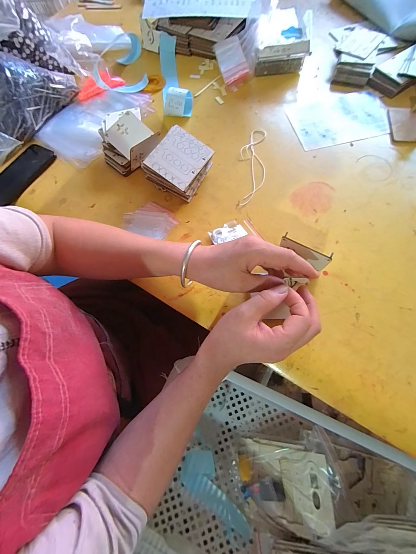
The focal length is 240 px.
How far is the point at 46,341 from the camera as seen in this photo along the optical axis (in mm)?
243

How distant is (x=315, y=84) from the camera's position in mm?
555

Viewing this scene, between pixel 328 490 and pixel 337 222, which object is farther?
pixel 328 490

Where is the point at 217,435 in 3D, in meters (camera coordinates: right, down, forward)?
(0.028, 0.418, 0.682)

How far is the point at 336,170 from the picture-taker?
0.455 meters

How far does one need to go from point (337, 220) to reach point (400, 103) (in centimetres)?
36.7

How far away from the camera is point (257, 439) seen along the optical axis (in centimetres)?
64.7

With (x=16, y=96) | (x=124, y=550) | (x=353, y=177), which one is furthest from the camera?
(x=16, y=96)

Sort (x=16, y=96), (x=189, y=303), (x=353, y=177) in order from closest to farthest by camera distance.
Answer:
(x=189, y=303)
(x=353, y=177)
(x=16, y=96)

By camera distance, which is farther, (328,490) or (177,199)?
(328,490)

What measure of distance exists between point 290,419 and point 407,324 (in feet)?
1.509

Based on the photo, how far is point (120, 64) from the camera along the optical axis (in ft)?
2.108

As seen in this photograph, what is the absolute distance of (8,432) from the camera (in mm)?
199

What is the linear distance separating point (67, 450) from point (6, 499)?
0.179ft

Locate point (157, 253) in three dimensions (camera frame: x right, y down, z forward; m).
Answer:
(-0.067, -0.034, 0.321)

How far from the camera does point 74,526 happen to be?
238 millimetres

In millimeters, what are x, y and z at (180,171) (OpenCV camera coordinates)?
(-49, -198, 428)

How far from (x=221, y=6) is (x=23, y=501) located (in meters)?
0.933

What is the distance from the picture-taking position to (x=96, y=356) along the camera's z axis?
31.3 cm

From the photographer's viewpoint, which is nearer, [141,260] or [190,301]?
[141,260]

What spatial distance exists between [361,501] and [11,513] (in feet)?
2.256

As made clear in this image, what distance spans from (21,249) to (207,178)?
13.22 inches

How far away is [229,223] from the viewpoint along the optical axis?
43.7cm
